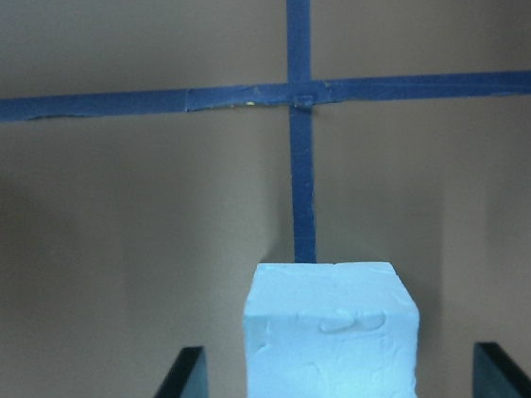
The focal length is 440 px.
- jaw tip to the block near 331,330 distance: 2.1 centimeters
